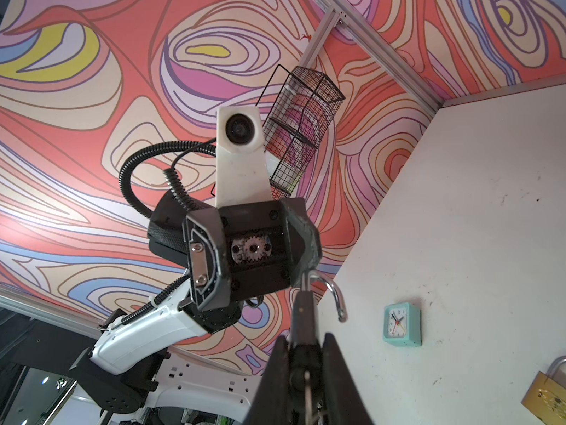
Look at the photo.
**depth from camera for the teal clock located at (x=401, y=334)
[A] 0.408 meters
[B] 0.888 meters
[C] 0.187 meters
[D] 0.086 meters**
A

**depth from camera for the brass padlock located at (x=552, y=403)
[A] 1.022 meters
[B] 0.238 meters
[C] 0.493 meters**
B

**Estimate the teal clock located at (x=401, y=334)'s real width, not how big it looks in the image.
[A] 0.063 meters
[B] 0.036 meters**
A

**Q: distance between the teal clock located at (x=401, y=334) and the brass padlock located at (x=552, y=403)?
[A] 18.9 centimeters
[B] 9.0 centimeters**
A

